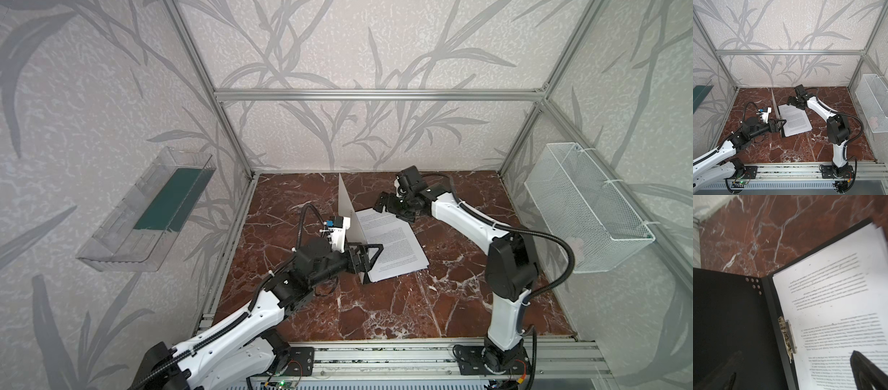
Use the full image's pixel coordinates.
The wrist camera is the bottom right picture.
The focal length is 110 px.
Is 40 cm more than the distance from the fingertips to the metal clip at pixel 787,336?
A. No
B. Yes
B
